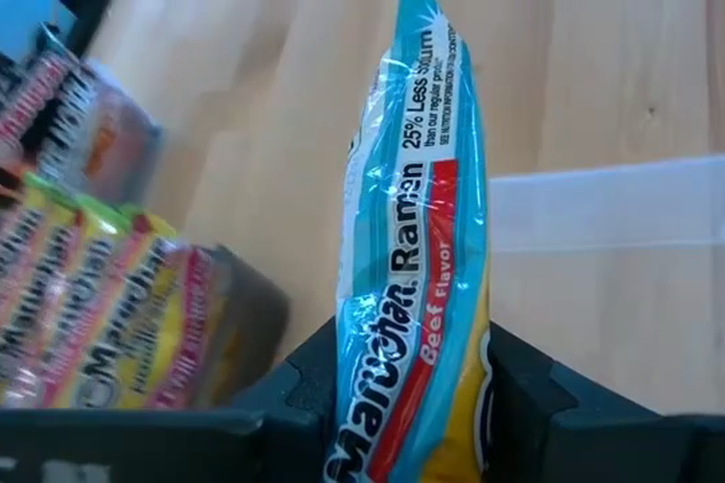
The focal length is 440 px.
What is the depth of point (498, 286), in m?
0.271
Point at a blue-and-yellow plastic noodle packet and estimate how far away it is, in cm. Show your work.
Pixel: (419, 230)
Edges: (341, 239), (486, 247)
Apparent size = √((486 - 341)² + (247 - 239)²) = 145 px
Physical size ≈ 2.6 cm
Distance = focal length × physical size / apparent size = 440 × 2.6 / 145 = 7.9 cm
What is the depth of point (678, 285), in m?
0.239
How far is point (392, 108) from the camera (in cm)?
8.6
